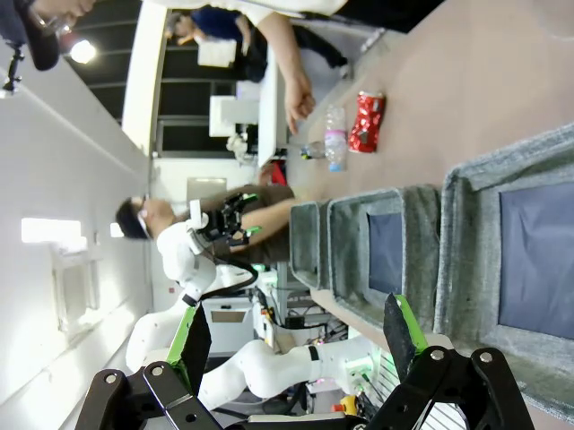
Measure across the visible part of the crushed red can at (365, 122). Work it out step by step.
Physical size ≈ 5.1 cm
Endpoints: (355, 120), (380, 125)
Size in pixels = sqrt((380 - 355)^2 + (125 - 120)^2) = 25 px
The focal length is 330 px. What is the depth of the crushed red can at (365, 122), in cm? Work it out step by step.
Distance = focal length * physical size / size in pixels = 330 * 5.1 / 25 = 67.3 cm
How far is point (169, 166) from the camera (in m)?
5.617
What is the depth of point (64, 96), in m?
2.384
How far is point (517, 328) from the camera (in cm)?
29.3
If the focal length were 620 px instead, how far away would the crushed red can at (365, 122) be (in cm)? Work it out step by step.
Distance = focal length * physical size / size in pixels = 620 * 5.1 / 25 = 126.5 cm
